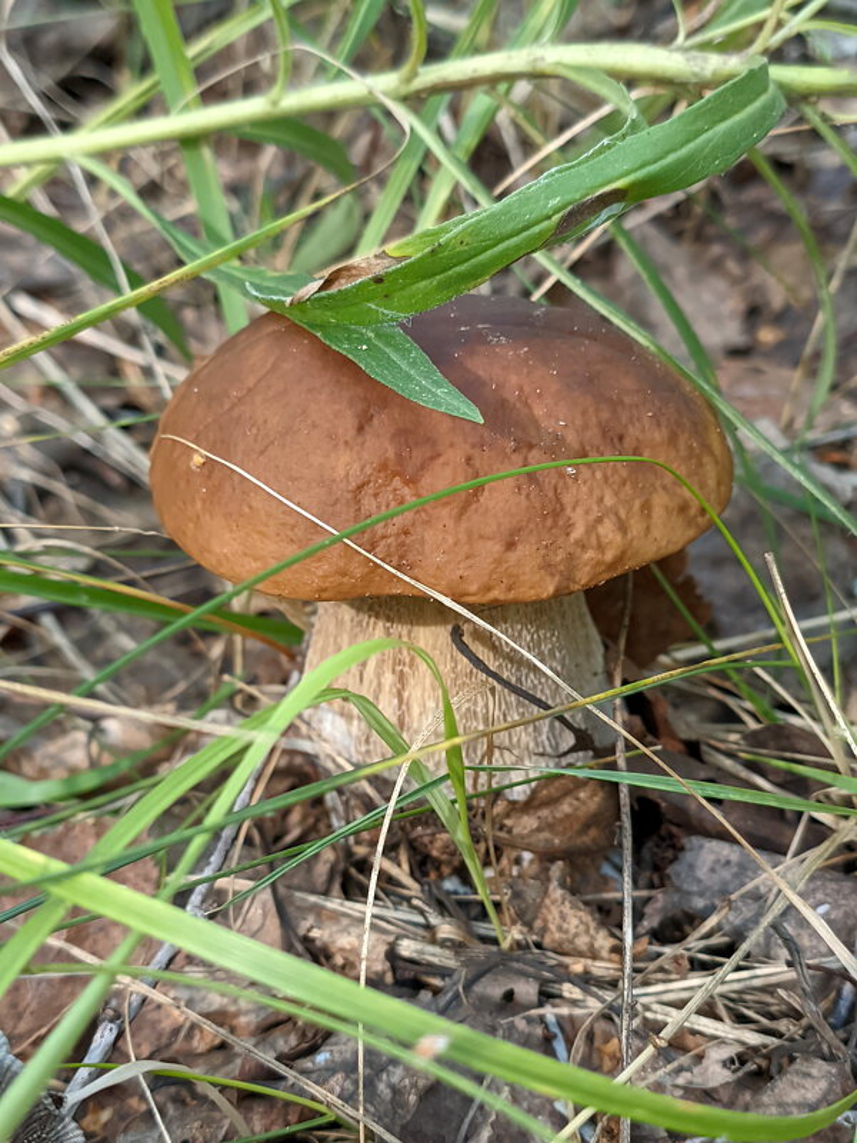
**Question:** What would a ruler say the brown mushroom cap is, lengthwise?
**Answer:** About 10.2 centimeters

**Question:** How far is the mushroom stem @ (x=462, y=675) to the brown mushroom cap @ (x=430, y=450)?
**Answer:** About 6.6 centimeters

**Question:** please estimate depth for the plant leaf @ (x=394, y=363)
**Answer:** About 21.8 centimeters

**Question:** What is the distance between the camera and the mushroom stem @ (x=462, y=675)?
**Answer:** About 27.1 centimeters

